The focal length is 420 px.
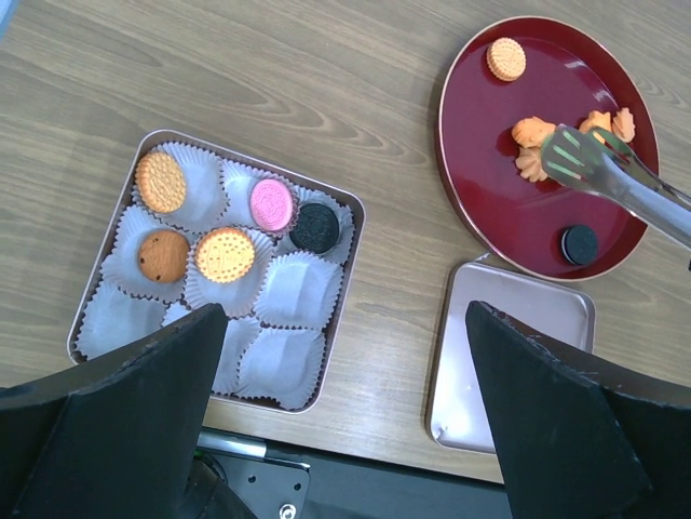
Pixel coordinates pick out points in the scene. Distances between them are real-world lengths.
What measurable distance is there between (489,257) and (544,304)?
8.2 centimetres

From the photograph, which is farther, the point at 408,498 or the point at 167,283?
the point at 408,498

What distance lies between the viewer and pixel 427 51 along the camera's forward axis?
0.445 m

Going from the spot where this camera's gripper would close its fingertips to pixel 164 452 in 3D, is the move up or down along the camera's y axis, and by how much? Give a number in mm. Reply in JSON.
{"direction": "down", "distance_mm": 28}

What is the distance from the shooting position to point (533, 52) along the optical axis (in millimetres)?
487

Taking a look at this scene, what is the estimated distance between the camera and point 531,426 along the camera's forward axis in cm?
9.7

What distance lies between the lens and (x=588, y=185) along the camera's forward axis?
0.335m

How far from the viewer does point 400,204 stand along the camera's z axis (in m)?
0.415

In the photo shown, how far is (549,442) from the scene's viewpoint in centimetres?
8.9

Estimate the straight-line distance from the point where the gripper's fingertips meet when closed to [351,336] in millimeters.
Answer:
242

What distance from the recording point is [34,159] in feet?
1.065

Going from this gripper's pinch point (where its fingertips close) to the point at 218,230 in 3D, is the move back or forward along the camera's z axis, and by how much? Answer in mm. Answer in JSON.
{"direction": "forward", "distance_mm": 178}

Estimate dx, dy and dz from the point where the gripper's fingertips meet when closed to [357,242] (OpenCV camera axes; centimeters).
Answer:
(0.9, -3.4, 19.4)

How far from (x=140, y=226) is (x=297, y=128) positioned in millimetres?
163

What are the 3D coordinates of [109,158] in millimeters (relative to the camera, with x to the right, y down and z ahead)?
(-195, -85, 341)

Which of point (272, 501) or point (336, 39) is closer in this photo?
point (272, 501)

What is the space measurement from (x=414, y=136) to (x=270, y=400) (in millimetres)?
285

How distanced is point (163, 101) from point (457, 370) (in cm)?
36.4

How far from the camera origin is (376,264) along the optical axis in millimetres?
401

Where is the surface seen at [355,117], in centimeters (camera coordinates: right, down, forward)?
(0.6, -14.2, 41.1)

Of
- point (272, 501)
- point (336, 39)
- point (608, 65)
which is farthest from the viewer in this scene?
point (608, 65)

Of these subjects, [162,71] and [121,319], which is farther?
[162,71]

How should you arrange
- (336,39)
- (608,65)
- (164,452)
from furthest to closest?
(608,65)
(336,39)
(164,452)

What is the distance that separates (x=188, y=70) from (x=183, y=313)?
8.36 inches

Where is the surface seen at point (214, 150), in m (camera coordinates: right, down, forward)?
(-0.105, -0.088, 0.329)

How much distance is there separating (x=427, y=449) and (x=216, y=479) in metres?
0.218

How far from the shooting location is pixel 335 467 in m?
0.368
